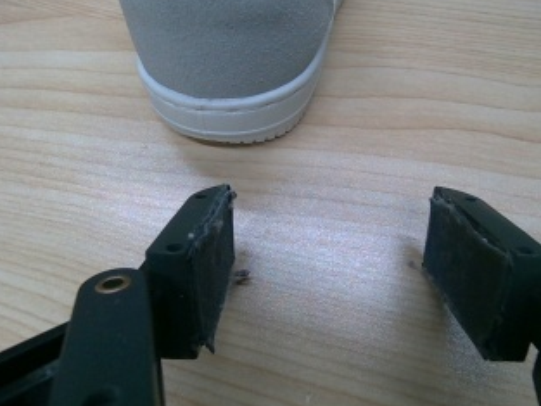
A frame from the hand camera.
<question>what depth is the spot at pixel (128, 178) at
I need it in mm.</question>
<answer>124</answer>
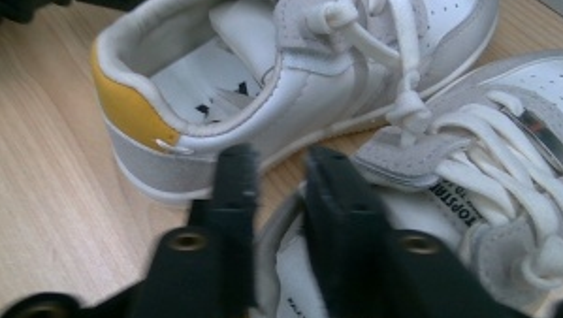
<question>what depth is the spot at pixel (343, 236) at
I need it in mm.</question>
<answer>78</answer>
